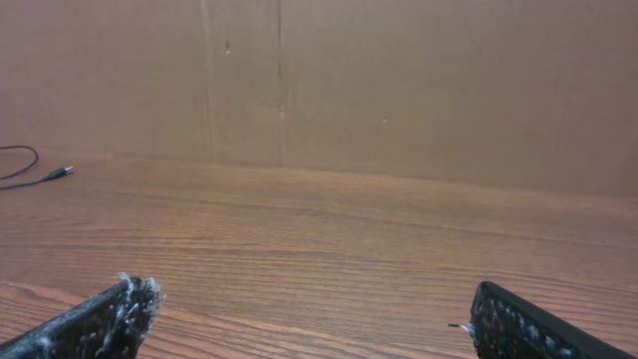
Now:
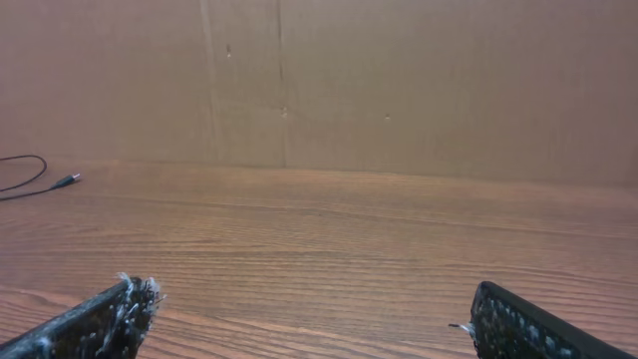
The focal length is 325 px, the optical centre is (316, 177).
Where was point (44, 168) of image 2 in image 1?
[36, 159]
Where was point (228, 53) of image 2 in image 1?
[227, 50]
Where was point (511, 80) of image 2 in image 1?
[508, 86]
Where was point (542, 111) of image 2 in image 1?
[537, 118]
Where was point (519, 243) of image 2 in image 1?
[511, 249]
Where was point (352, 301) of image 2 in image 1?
[344, 302]
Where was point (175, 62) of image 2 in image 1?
[173, 57]
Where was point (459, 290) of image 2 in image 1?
[451, 293]
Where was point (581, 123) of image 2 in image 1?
[575, 131]
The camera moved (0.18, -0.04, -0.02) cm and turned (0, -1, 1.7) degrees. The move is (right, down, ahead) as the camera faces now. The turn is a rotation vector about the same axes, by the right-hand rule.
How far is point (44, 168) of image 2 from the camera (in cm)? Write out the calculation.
Match in image 1: (36, 159)
Lens distortion: small
Without the rotation = (36, 159) rotated by (0, 1, -1.7) degrees = (45, 167)
Disparity in x = 45 − 44 = 1 px, too small to triangulate
Estimated depth ≈ 68.7 cm
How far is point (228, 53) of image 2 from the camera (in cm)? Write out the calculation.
Match in image 1: (227, 50)
Lens distortion: small
Without the rotation = (227, 50) rotated by (0, 1, -1.7) degrees = (229, 53)
Disparity in x = 229 − 228 = 1 px, too small to triangulate
Estimated depth ≈ 59.0 cm
